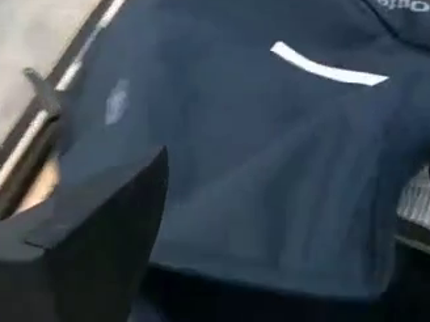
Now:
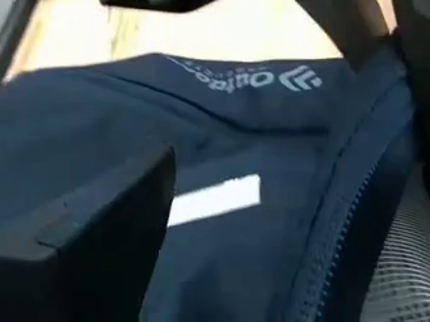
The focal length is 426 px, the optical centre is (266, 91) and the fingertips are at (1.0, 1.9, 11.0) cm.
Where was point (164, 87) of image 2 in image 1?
out of view
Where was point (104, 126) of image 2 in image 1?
[304, 2]
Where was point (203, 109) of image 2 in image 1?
[377, 10]
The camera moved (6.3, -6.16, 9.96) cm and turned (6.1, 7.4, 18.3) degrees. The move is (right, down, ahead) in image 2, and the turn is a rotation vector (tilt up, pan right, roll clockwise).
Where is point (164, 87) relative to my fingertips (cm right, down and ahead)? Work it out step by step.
Same point in image 1: out of view, so can't triangulate
Depth by eye: about 27.3 cm
Right of the camera = (x - centre x) * depth / focal length = (164 - 266) * 27.3 / 426 = -6.5 cm
Down from the camera = (y - centre y) * depth / focal length = (87 - 91) * 27.3 / 426 = -0.3 cm
From the fingertips = (right, down, depth) - fingertips = (-6.5, -0.3, 27.3) - (1.0, 1.9, 11.0) = (-7.5, -2.2, 16.3) cm
Is that point where the fingertips would close? no
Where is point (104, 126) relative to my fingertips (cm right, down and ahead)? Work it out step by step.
Same point in image 1: (304, 2)
Lens distortion: small
Without the rotation = (304, 2) rotated by (-6.1, -7.4, -18.3) degrees = (227, 49)
Disparity in x = 227 - 104 = 123 px
Pixels from centre = 227 - 266 = -39 px
Depth = (focal length * move right - pixels from centre * move ahead) / disparity = (426 * 6.3 - (-39) * 9.96) / 123 = (2683.8 - (-388.44)) / 123 = 3072.24 / 123 = 25.0 cm
Right of the camera = (x - centre x) * depth / focal length = (104 - 266) * 25.0 / 426 = -9.5 cm
Down from the camera = (y - centre y) * depth / focal length = (126 - 91) * 25.0 / 426 = 2.1 cm
From the fingertips = (right, down, depth) - fingertips = (-9.5, 2.1, 25.0) - (1.0, 1.9, 11.0) = (-10.5, 0.2, 14.0) cm
Is that point where the fingertips would close? no
